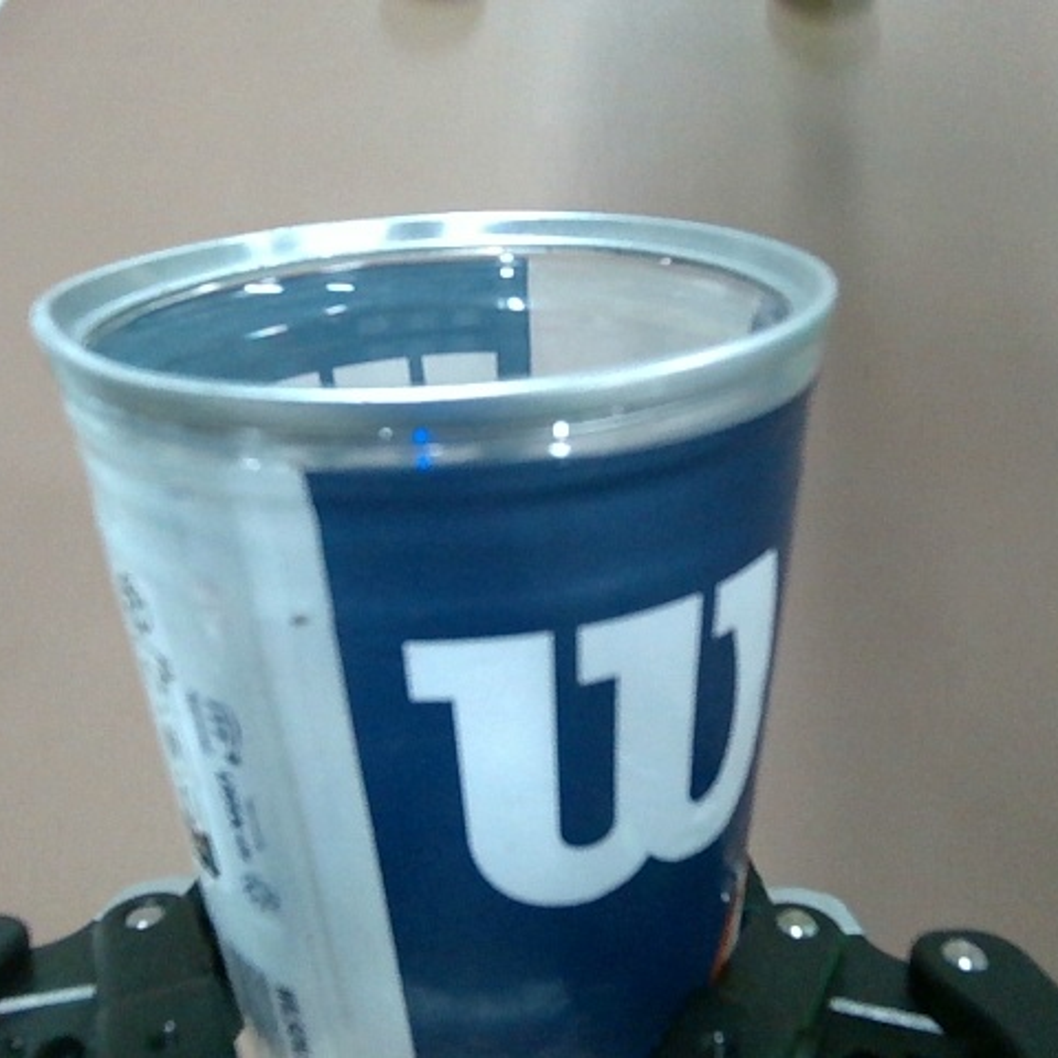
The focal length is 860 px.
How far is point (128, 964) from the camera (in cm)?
10.1
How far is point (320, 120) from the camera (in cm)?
50.3
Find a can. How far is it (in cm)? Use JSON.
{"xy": [444, 483], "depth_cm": 6.1}
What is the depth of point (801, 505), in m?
0.387
